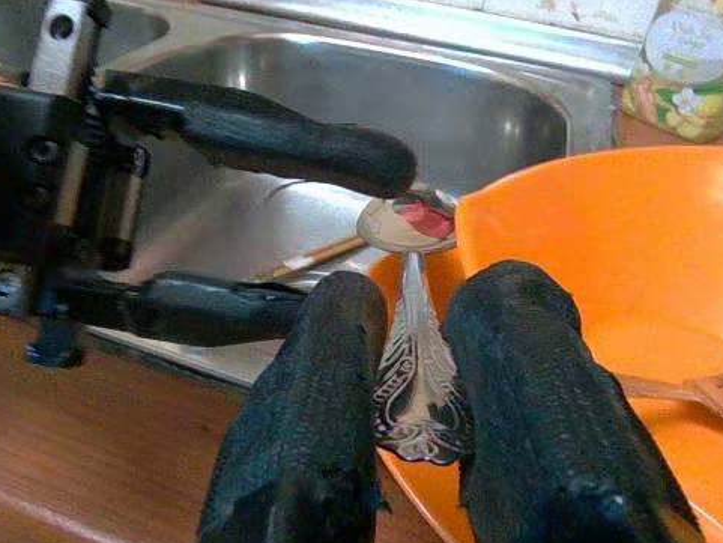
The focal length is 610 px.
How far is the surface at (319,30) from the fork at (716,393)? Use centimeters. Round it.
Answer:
49 cm
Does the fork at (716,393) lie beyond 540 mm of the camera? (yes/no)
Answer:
no
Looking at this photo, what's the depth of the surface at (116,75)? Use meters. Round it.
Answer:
0.16 m
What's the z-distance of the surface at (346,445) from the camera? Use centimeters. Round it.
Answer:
6 cm
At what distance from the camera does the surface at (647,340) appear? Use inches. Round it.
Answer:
10 in
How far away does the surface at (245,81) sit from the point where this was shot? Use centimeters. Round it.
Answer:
58 cm
